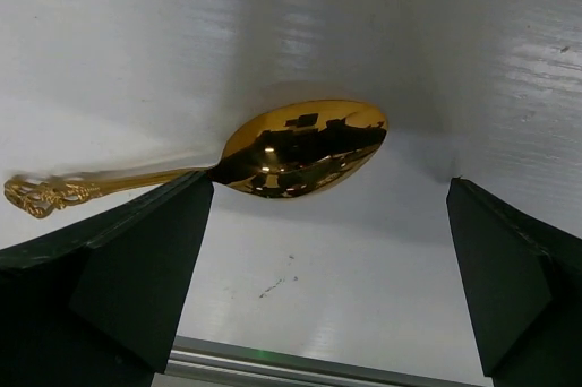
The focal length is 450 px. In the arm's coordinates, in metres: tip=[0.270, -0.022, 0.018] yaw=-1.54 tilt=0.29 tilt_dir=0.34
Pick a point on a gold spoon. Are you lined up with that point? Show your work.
Gold spoon: at (297, 148)
Where the gripper would land: (326, 185)
Gap right in the image ≈ -0.009 m
Gap up in the image ≈ 0.015 m
Image right, in the arm's axes = (cos(yaw), sin(yaw)) = (cos(-1.54), sin(-1.54)) = (0.031, -1.000)
Image up, in the arm's axes = (-sin(yaw), cos(yaw)) = (1.000, 0.031)
Move = gap right × image right + gap up × image up = -0.009 × (0.031, -1.000) + 0.015 × (1.000, 0.031) = (0.015, 0.009) m
Target = tip + move = (0.270, -0.022) + (0.015, 0.009) = (0.285, -0.013) m
Distance to move = √(0.015² + 0.009²) = 0.017 m
Lined up (within 0.02 m)? 0.017 < 0.02, so yes
